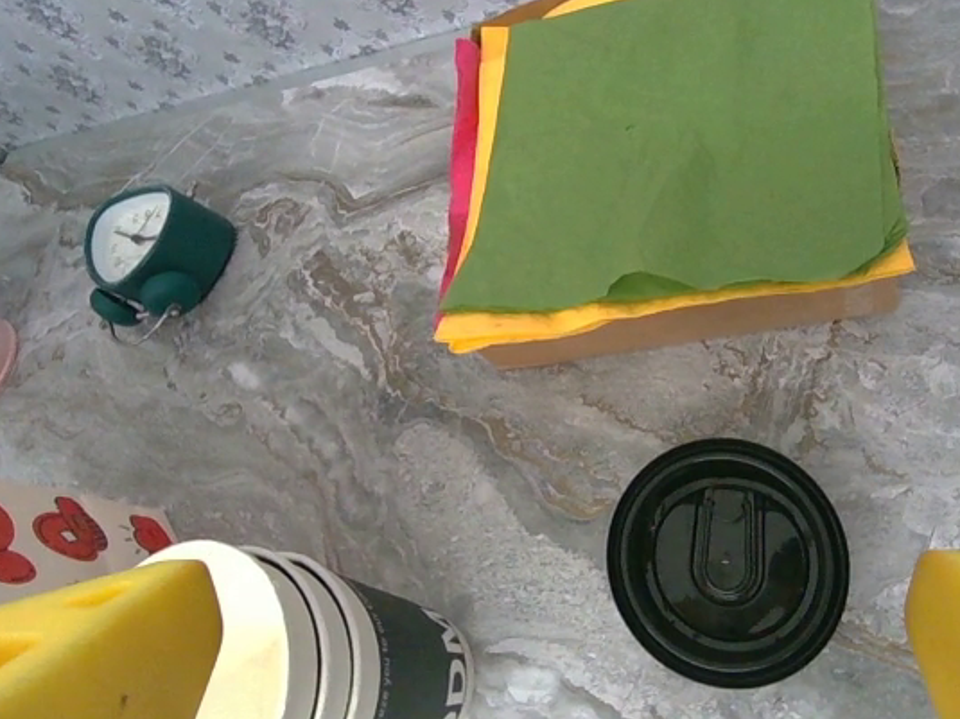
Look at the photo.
Query: If columns are counted from the image's right edge, is the lid's column number minus the cups's positive or negative?
Result: negative
Query: If x-coordinates increased from the right edge toward the left edge, would the lid have a higher x-coordinate than the cups?
Result: no
